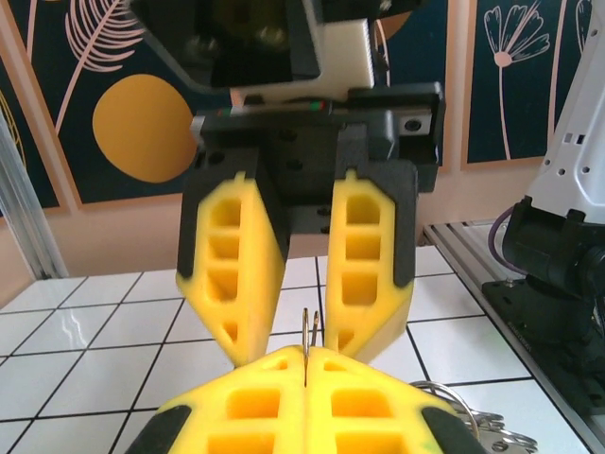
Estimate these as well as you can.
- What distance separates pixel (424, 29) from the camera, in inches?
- Roughly 22.7in from the viewpoint.
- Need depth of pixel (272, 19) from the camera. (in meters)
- That's 0.091m.
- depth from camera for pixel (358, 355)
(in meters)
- Approximately 0.107m.
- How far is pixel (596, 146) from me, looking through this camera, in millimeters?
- Estimated at 306mm.
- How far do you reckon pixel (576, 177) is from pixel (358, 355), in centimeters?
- Just about 31.6cm.
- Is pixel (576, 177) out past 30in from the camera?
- no
